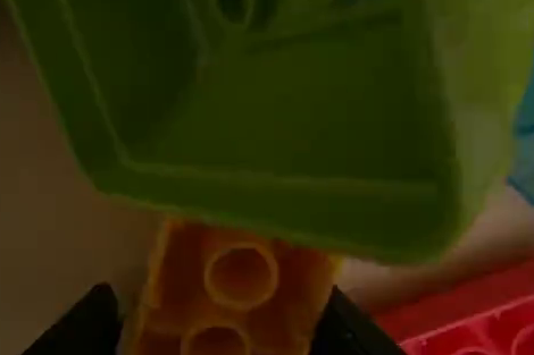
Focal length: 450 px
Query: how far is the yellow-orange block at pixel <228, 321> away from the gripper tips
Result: About 2.0 centimeters
